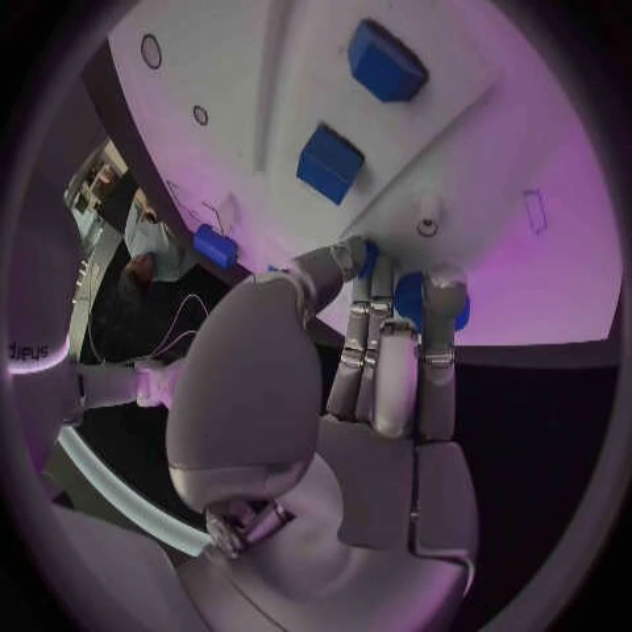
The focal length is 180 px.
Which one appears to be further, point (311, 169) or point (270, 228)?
point (270, 228)

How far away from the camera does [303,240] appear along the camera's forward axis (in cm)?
14.8

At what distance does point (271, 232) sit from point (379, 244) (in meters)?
0.103

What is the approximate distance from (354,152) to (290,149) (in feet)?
0.115

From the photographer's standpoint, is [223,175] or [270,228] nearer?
[223,175]

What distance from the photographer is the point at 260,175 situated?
10.3 centimetres

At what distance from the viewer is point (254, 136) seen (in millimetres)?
69

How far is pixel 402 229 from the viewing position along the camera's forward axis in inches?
3.57

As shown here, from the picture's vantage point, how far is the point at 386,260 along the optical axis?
0.373 ft

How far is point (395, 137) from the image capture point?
49mm

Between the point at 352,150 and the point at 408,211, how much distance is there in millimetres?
38

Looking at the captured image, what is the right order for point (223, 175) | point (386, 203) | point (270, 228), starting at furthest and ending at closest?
point (270, 228), point (223, 175), point (386, 203)

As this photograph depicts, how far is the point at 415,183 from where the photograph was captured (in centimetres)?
6.5

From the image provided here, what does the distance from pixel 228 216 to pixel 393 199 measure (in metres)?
0.148

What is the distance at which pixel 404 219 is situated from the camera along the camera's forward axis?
0.275 ft

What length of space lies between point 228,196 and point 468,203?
0.548 ft

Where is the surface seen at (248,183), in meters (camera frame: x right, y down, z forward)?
(-0.053, -0.080, 0.114)

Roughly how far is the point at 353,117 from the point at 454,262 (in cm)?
8.4

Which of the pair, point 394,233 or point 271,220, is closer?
point 394,233

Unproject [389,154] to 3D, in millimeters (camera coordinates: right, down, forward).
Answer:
(27, -50, 55)

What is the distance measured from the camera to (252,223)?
163 mm

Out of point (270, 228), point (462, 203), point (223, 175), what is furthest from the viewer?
point (270, 228)

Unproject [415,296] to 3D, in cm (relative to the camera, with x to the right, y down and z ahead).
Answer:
(6.7, -1.1, 11.3)
